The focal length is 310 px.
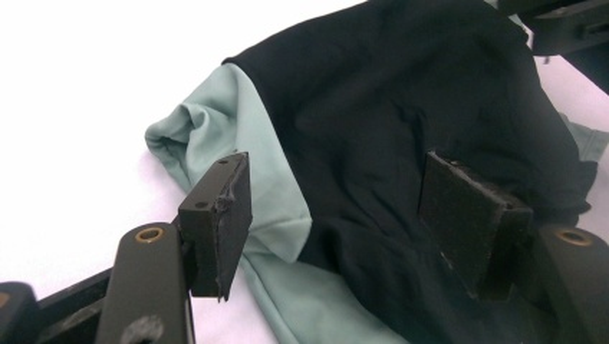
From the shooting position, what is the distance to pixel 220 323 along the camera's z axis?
0.14 m

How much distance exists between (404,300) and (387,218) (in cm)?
4.5

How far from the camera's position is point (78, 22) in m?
0.20

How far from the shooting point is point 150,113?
183 millimetres

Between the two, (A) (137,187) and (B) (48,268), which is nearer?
(B) (48,268)

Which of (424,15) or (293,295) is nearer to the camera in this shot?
(293,295)

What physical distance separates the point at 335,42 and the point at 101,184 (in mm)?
161

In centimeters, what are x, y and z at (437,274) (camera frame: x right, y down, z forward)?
(7.3, 5.7, 16.9)

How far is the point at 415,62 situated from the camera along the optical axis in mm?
231

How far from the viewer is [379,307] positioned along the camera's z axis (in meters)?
0.15

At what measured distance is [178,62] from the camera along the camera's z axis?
0.21m

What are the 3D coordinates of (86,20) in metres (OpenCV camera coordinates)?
(-0.141, -0.098, 0.200)

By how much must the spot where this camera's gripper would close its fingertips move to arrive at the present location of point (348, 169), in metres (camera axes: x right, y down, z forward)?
(0.016, -0.007, 0.069)

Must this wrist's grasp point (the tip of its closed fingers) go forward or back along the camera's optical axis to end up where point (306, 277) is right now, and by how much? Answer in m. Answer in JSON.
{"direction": "forward", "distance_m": 0.041}

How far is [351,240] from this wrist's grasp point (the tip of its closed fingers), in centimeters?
3.8

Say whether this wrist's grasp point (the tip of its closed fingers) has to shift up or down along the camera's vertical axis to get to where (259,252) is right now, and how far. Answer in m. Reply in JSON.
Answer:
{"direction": "down", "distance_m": 0.033}

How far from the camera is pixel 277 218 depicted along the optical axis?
125 millimetres

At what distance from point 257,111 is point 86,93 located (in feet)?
0.36

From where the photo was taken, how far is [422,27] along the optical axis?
0.24m

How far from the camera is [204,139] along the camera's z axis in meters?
0.15

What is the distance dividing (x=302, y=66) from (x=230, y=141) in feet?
0.22

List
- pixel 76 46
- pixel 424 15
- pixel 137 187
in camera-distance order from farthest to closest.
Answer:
pixel 424 15
pixel 76 46
pixel 137 187

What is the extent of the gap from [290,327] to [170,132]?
115 mm

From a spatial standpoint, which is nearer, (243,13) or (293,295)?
(293,295)

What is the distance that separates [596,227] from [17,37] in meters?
0.44

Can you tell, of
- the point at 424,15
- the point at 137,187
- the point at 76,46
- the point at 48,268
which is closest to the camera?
the point at 48,268

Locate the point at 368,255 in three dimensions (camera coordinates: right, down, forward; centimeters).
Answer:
(3.0, 3.9, 14.2)
